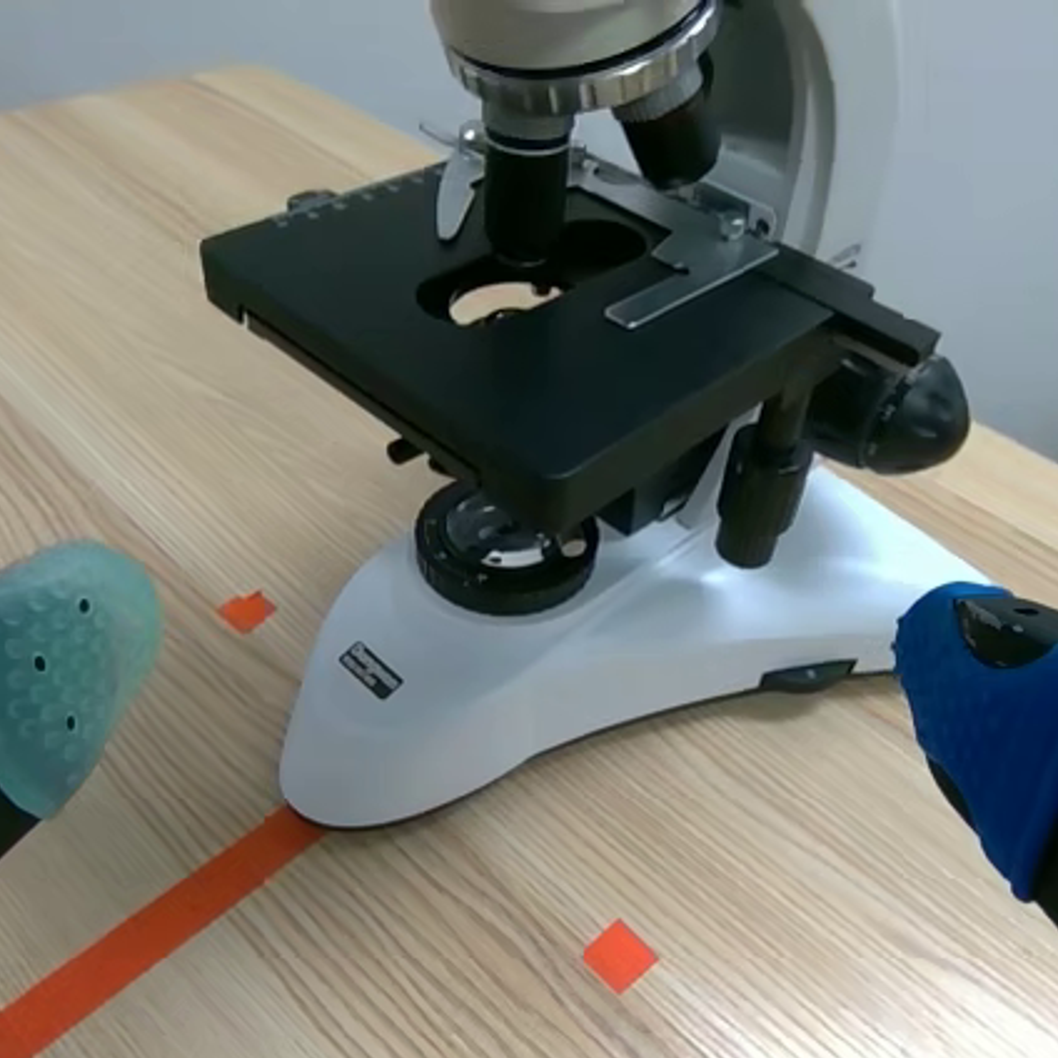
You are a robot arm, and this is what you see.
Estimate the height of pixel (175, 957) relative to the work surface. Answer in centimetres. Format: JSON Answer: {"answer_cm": 0.0}
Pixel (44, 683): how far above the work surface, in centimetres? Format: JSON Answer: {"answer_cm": 24.1}
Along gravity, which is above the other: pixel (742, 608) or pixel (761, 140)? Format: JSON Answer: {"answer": "pixel (761, 140)"}
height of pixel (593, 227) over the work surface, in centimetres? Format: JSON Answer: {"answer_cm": 18.7}
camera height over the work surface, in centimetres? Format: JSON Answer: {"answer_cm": 32.2}
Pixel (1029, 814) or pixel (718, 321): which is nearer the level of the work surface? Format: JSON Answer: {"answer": "pixel (718, 321)"}
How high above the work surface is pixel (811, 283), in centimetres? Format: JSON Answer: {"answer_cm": 19.0}
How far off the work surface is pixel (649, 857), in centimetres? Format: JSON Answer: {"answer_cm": 0.0}
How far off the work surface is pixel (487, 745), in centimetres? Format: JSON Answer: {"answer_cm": 3.9}
